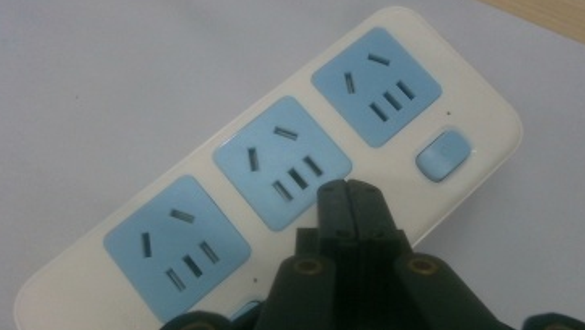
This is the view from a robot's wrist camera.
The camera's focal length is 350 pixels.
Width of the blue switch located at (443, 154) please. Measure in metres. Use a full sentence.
Side to side, the width of the blue switch located at (443, 154) is about 0.011 m.

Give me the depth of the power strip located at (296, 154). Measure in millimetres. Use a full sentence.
The distance from the camera to the power strip located at (296, 154) is 115 mm.

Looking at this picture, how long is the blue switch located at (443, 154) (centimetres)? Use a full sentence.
Taking its longest dimension, the blue switch located at (443, 154) measures about 1.8 cm.

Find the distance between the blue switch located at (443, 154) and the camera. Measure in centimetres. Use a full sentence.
Looking through the camera, the blue switch located at (443, 154) is about 11.6 cm away.

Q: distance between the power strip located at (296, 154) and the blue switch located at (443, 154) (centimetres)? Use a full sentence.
As the crow flies, the power strip located at (296, 154) to the blue switch located at (443, 154) is 4.8 cm.

